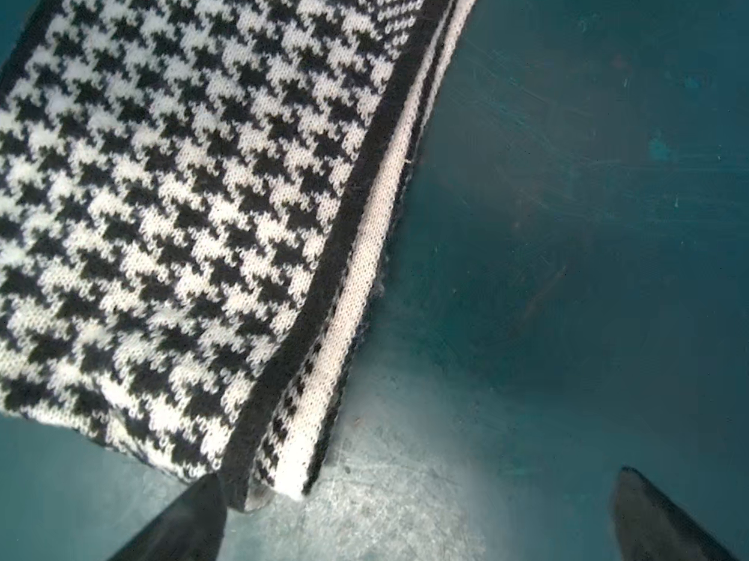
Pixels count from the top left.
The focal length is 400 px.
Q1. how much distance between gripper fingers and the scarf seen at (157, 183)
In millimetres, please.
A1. 211 mm

